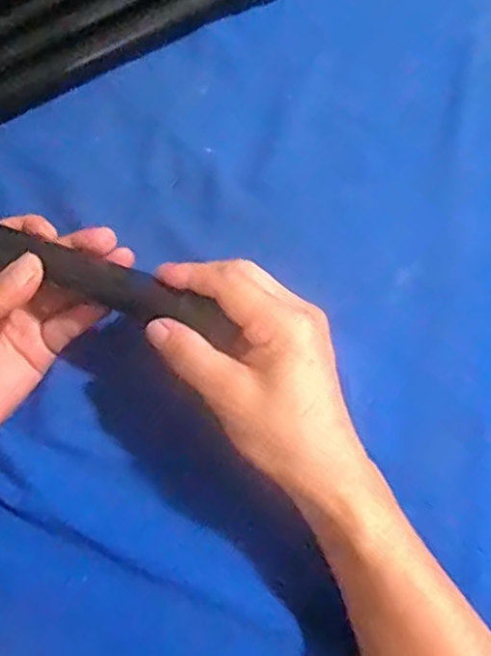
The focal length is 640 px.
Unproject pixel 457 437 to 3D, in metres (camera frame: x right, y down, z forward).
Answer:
(0.131, 0.065, 0.406)

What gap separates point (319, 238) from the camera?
418 mm

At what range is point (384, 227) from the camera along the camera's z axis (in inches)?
16.35

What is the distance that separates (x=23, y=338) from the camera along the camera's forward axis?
391 mm

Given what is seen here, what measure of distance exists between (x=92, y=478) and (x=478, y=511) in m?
0.24

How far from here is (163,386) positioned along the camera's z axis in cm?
42.6

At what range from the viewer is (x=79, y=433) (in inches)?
16.67

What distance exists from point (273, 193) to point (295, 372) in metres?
0.15

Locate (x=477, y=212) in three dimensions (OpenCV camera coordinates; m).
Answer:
(0.154, -0.077, 0.411)

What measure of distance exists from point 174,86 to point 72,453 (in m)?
0.26

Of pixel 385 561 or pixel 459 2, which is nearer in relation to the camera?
pixel 385 561

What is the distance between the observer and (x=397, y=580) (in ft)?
1.09

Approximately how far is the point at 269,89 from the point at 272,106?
0.046 feet

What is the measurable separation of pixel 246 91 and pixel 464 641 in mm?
348

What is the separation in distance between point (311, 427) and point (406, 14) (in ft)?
1.03

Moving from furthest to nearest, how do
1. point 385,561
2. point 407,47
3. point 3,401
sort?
point 407,47 → point 3,401 → point 385,561

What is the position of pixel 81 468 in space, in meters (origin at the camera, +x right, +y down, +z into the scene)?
(-0.102, 0.084, 0.424)

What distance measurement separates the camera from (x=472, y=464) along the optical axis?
0.40 metres

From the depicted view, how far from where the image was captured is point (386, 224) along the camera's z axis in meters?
0.41

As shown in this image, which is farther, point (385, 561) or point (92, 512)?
point (92, 512)

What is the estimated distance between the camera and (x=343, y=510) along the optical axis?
0.33 m

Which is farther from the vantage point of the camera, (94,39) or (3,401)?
(94,39)

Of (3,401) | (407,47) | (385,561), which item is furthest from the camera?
(407,47)
